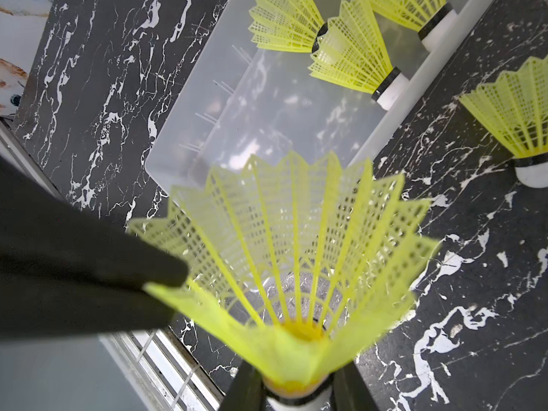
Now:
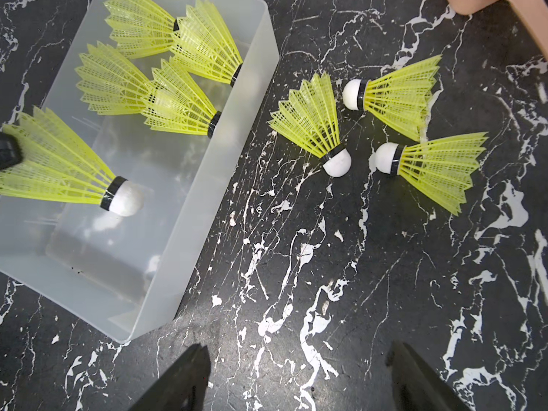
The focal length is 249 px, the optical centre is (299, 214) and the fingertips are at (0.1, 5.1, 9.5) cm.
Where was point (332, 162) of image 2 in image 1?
[538, 169]
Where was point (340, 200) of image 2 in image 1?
[521, 216]
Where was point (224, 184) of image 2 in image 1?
[372, 156]
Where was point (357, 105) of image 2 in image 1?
out of view
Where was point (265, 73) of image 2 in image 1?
[470, 23]
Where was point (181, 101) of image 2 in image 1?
[360, 48]
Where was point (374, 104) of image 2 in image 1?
out of view
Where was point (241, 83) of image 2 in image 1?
[439, 36]
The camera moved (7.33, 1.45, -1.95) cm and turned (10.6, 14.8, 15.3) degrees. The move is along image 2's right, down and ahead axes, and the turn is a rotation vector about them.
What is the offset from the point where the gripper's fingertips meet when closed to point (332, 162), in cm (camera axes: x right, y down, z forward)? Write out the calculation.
In image 1: (538, 169)
Lens distortion: small
Corrected for the turn = (538, 169) rotated by (-10.6, -14.8, -15.3) degrees = (423, 177)
Disparity in x = 423 - 332 = 91 px
Pixels from centre = 423 - 299 = 124 px
Depth = (focal length × move right - pixels from centre × move ahead) / disparity = (249 × 7.33 - 124 × (-1.95)) / 91 = (1825.17 - (-241.8)) / 91 = 2066.97 / 91 = 22.7 cm
Right of the camera ≈ 3.0 cm
Down from the camera ≈ -4.4 cm
From the fingertips = (right, down, depth) - fingertips = (3.0, -4.4, 22.7) - (0.1, 5.1, 9.5) = (2.9, -9.5, 13.2) cm
Between the fingers? no
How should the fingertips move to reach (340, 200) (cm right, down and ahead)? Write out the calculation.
In image 1: (521, 216)
Lens distortion: small
Corrected for the turn = (521, 216) rotated by (-10.6, -14.8, -15.3) degrees = (425, 216)
Disparity in x = 425 - 340 = 85 px
Pixels from centre = 425 - 299 = 126 px
Depth = (focal length × move right - pixels from centre × move ahead) / disparity = (249 × 7.33 - 126 × (-1.95)) / 85 = (1825.17 - (-245.7)) / 85 = 2070.87 / 85 = 24.4 cm
Right of the camera = (x - centre x) × depth / focal length = (340 - 299) × 24.4 / 249 = 4.0 cm
Down from the camera = (y - centre y) × depth / focal length = (200 - 214) × 24.4 / 249 = -1.4 cm
From the fingertips = (right, down, depth) - fingertips = (4.0, -1.4, 24.4) - (0.1, 5.1, 9.5) = (3.9, -6.5, 14.9) cm
Between the fingers? no
